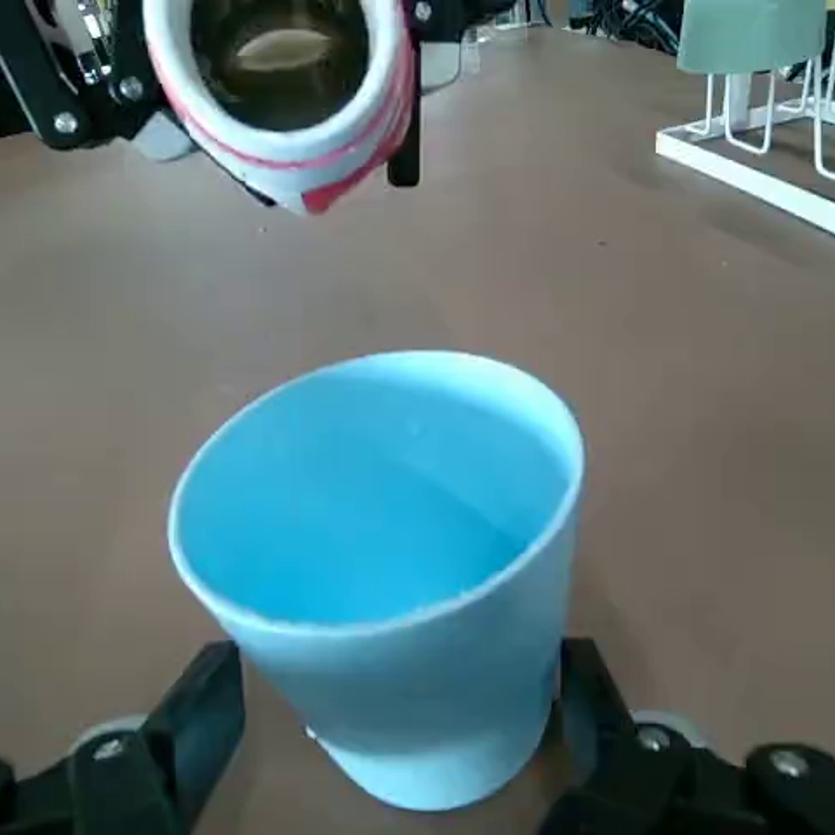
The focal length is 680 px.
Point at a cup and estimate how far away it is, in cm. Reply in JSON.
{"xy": [390, 559], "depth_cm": 17.1}
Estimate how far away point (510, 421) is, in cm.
14.4
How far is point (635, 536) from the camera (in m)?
0.21
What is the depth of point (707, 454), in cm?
23.3
